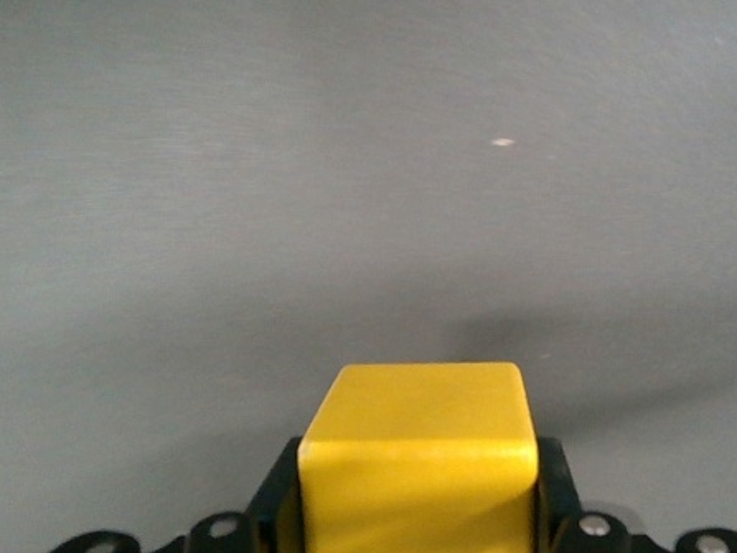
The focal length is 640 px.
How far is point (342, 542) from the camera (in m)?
0.130
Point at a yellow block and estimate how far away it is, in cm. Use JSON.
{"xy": [417, 453], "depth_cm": 12.8}
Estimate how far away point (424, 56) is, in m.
0.200
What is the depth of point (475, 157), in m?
0.206
